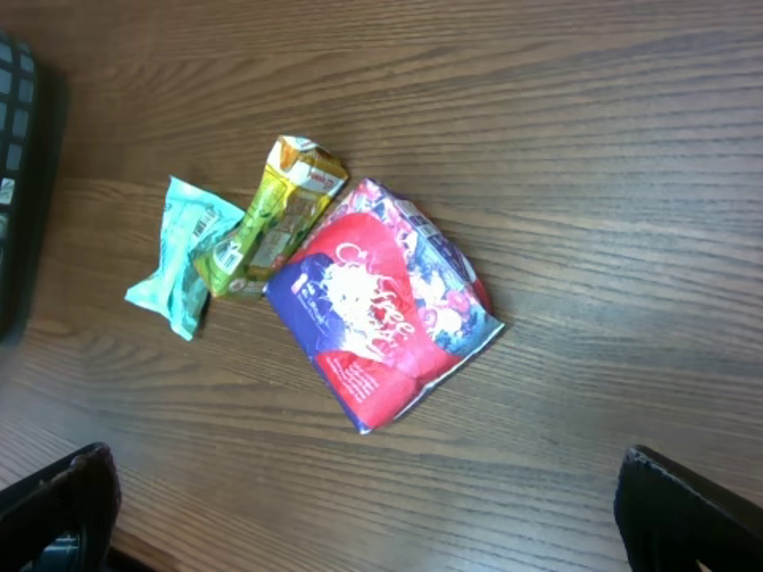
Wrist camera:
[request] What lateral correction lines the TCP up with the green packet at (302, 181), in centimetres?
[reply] 4.7 cm to the left
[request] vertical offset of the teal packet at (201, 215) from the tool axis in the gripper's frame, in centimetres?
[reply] 6.1 cm down
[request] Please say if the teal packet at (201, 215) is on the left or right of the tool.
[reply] Left
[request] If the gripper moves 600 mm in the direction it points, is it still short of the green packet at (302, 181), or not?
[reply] Nope
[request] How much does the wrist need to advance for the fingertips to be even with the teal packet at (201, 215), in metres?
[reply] 0.360 m
